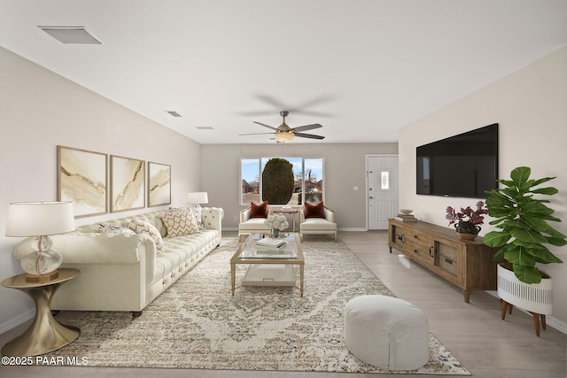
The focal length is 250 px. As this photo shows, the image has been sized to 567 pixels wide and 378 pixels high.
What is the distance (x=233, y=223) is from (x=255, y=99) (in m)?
4.46

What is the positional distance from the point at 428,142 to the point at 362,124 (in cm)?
126

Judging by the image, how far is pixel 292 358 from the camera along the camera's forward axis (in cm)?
190

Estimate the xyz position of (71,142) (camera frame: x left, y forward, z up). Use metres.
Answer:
(2.51, 2.97, 0.56)

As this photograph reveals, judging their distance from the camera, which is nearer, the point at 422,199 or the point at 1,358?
the point at 1,358

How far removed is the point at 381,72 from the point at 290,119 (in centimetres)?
212

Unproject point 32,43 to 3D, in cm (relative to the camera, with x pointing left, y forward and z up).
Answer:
(220, 220, 127)

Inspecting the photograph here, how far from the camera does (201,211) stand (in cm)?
517

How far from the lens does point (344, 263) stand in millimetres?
4176

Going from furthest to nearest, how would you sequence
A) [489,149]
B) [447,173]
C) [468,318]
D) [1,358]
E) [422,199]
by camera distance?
[422,199] → [447,173] → [489,149] → [468,318] → [1,358]

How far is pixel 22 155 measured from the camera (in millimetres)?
2426

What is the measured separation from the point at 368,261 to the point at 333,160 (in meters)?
3.53

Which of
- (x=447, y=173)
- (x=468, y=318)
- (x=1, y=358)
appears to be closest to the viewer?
(x=1, y=358)

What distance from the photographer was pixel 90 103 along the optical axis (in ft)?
10.7

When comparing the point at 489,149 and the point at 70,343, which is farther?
the point at 489,149

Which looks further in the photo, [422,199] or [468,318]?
[422,199]

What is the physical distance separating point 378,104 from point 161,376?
4057 mm

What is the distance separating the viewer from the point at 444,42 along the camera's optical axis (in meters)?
2.20

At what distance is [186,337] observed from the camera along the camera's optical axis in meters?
2.16

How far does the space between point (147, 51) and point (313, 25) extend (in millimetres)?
1542

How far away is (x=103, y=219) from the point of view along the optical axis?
137 inches

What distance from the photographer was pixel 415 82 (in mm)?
3053

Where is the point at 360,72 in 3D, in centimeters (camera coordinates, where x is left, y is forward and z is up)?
(-85, 277, 129)
